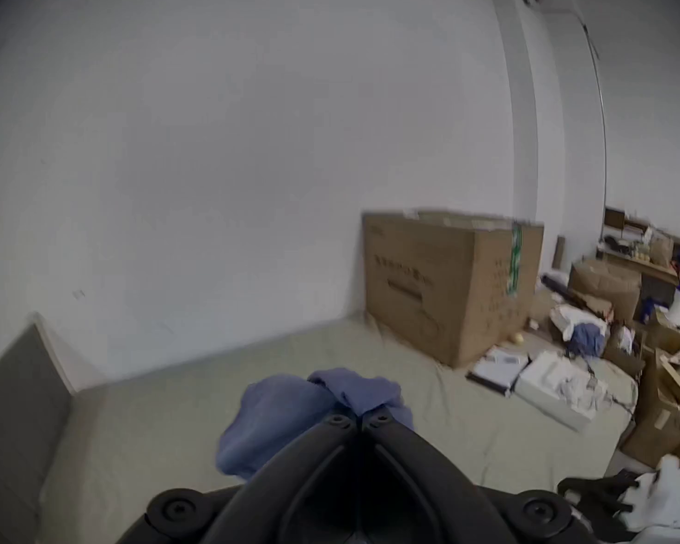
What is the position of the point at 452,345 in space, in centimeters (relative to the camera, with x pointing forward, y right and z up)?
(78.5, 36.6, -23.7)

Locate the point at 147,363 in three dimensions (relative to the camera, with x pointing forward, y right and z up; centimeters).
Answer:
(86.3, -81.0, -36.2)

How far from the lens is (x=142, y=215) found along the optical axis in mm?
764

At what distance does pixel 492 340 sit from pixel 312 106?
1.196 metres

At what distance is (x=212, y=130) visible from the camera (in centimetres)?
81.0

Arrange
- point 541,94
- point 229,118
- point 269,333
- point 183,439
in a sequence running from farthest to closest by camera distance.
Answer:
1. point 541,94
2. point 269,333
3. point 229,118
4. point 183,439

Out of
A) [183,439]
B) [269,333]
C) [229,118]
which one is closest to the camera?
[183,439]

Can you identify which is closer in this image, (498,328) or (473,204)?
(498,328)

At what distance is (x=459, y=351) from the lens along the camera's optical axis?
795 mm

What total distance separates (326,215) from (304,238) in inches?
5.43

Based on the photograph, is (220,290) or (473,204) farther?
(473,204)

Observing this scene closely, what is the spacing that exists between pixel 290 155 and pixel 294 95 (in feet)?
0.851

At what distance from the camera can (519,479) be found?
37.8cm

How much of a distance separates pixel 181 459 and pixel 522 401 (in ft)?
3.255

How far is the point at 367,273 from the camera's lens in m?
1.187

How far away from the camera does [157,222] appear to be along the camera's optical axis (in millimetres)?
798

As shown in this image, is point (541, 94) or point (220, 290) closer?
point (220, 290)

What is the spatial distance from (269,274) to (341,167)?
0.544 metres

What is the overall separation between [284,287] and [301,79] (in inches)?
34.80

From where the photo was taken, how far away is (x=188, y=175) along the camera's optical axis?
81.6 cm

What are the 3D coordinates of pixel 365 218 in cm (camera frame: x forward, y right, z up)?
(111.1, 10.8, 23.1)

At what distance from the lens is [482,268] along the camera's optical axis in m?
0.739

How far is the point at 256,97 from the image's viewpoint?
0.843 meters
